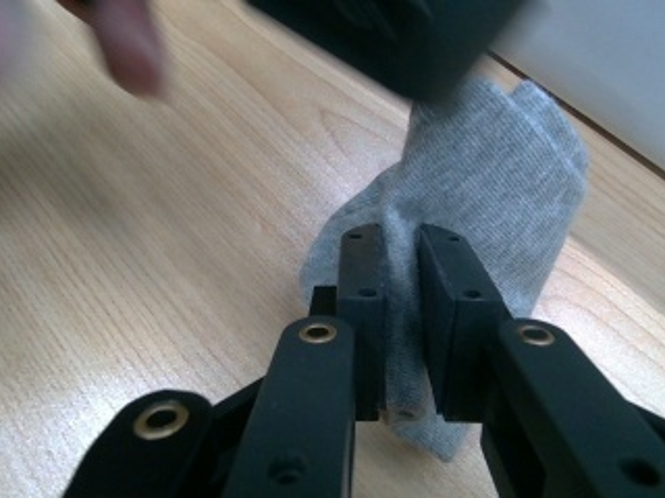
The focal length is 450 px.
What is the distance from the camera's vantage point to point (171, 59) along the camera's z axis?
174 mm

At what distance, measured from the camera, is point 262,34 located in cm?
18.1

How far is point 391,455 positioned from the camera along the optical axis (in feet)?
0.342

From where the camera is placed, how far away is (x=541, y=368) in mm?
59

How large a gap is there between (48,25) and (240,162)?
0.345 ft

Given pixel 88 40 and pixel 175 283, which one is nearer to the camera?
pixel 175 283

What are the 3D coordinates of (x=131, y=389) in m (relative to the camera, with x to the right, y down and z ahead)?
(-0.050, 0.035, 0.117)

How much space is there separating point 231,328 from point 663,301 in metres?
0.124

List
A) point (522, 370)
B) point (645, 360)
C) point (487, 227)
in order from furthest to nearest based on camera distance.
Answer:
point (645, 360) → point (487, 227) → point (522, 370)

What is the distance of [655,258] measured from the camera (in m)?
0.132

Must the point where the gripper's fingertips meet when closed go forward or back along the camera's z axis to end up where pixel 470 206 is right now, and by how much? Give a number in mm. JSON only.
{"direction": "back", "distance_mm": 23}

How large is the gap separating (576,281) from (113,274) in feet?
0.441

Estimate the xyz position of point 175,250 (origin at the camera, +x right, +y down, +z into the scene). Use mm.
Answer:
(-46, 0, 136)

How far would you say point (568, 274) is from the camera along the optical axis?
130mm

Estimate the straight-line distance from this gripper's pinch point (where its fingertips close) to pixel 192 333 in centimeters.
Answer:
5.7

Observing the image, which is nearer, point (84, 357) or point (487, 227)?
point (487, 227)

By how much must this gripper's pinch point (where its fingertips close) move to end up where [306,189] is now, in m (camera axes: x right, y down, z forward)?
(-0.024, -0.025, 0.034)

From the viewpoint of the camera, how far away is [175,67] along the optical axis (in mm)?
172

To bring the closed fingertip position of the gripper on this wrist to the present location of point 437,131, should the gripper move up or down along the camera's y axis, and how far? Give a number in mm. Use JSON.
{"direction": "up", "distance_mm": 30}

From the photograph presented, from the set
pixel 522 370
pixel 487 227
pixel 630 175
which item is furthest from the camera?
pixel 630 175

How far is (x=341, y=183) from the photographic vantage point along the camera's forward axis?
14.6 cm

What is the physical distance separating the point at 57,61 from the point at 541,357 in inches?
7.61

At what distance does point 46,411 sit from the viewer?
0.377 feet

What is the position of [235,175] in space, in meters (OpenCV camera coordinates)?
(-0.031, -0.024, 0.148)

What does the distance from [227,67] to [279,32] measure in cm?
2.7

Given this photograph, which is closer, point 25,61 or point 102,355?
point 102,355
